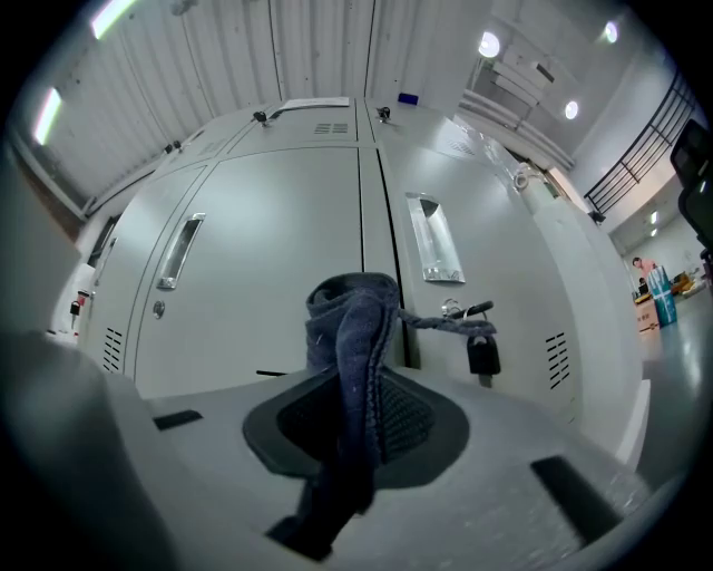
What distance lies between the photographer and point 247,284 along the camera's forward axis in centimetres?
13.8

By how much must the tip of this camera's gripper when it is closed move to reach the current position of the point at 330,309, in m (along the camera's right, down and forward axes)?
(-0.012, -0.033, 0.009)

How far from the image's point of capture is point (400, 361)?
0.12m

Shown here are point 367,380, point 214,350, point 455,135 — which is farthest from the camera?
point 455,135

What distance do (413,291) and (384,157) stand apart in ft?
0.75

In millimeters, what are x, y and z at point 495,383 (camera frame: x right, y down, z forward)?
(117, 87, 106)

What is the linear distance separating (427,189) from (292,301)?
221 mm

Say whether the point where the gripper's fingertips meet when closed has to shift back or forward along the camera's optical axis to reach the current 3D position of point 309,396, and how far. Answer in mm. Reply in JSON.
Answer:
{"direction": "back", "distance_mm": 39}

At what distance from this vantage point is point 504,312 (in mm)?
137

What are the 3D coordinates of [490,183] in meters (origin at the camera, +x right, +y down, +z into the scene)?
(0.251, -0.184, 0.241)

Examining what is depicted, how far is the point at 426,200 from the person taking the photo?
0.17 m

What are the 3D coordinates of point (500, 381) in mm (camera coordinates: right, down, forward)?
(124, 88, 107)

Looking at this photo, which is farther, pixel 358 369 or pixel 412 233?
pixel 412 233

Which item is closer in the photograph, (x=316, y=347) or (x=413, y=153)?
(x=316, y=347)

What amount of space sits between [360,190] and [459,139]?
39.0cm

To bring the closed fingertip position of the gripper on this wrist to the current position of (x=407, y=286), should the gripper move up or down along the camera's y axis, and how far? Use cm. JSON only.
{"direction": "up", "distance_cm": 4.9}

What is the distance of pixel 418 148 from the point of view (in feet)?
0.85

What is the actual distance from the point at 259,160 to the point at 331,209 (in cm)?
18.6

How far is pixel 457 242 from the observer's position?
0.17 m

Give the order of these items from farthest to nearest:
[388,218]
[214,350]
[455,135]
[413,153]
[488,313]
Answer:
[455,135] → [413,153] → [388,218] → [488,313] → [214,350]

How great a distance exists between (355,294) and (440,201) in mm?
183

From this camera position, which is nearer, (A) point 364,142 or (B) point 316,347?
(B) point 316,347

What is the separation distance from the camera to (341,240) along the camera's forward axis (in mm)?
162

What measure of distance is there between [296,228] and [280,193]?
0.07 meters

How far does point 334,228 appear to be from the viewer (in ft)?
0.55

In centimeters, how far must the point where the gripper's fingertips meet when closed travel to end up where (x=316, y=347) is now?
2.6

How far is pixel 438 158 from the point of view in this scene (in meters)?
0.25
